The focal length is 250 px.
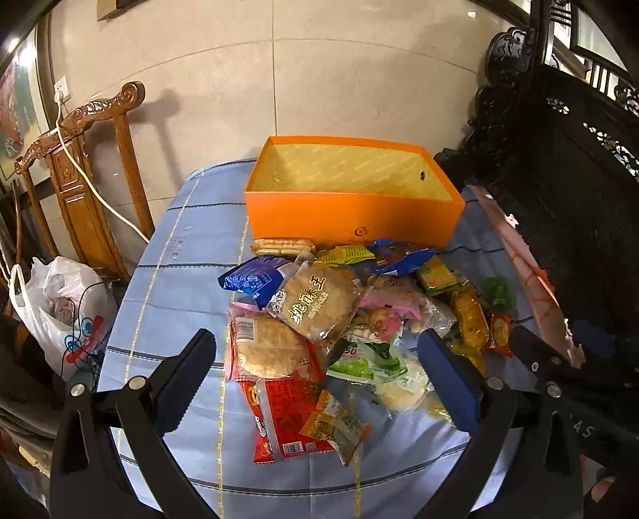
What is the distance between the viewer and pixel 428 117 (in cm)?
48.0

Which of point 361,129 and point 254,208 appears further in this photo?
point 361,129

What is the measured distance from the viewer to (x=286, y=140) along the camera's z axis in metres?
0.476

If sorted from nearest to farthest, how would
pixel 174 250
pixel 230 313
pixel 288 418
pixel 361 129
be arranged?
1. pixel 288 418
2. pixel 230 313
3. pixel 174 250
4. pixel 361 129

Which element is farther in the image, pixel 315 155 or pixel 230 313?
pixel 315 155

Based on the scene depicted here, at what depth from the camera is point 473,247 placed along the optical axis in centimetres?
43.0

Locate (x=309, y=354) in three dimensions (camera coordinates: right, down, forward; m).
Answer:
(-0.007, 0.106, 0.272)

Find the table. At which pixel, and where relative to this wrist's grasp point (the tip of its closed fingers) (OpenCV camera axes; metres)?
(167, 279), offset (-0.265, -0.006, 0.253)

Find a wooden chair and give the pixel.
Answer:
(80, 179)

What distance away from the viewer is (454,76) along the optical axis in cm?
38.1

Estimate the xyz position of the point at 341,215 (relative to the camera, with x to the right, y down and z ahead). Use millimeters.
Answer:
(39, -72, 362)

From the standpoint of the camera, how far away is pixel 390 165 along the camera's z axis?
0.512 metres

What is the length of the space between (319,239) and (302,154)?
230mm

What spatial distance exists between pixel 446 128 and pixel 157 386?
0.698 metres

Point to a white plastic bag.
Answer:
[60,311]

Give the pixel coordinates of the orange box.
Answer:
(352,215)

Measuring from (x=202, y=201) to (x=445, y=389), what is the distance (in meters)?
0.573

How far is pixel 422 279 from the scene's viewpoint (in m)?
0.345

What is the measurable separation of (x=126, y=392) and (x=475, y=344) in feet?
1.128

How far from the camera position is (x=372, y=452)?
0.215 m

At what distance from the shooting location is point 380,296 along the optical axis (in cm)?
31.2

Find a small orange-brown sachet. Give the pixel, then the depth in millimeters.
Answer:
[335, 427], 211 millimeters
